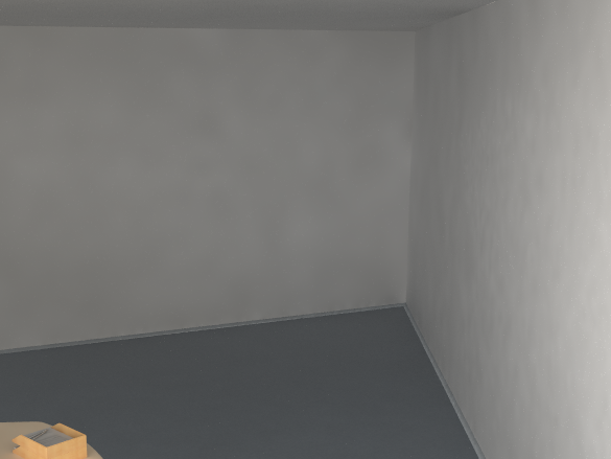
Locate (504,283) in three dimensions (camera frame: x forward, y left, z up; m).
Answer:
(5.79, -1.21, -0.34)

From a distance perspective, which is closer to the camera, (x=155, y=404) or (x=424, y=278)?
(x=155, y=404)

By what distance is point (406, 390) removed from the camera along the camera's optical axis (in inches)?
302

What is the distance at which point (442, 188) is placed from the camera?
8.18 metres

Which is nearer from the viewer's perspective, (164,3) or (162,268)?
(164,3)

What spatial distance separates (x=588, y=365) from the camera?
13.7ft

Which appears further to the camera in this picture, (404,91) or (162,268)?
(404,91)

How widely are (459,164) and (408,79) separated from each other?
9.72ft

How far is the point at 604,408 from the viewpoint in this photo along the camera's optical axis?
3965 millimetres

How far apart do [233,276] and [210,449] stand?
10.9 ft

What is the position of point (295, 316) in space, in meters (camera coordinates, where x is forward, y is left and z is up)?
(9.91, 0.11, -0.93)

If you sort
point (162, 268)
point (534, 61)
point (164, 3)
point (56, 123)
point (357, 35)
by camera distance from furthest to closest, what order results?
point (357, 35)
point (162, 268)
point (56, 123)
point (164, 3)
point (534, 61)

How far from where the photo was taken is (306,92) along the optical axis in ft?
31.5

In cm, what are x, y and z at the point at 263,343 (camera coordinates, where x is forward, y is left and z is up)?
(896, 41, -111)

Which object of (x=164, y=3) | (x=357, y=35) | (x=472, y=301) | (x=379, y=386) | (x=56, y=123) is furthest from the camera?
(x=357, y=35)

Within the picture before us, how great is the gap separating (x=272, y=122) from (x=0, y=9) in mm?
3664

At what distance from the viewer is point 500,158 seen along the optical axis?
19.6 ft

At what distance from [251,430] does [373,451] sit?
3.04 feet

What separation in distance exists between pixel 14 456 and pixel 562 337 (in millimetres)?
2718

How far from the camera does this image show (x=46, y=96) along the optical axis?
8.37m

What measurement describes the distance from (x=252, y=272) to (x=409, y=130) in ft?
7.71

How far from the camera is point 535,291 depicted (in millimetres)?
5086

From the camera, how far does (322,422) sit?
6.89 meters
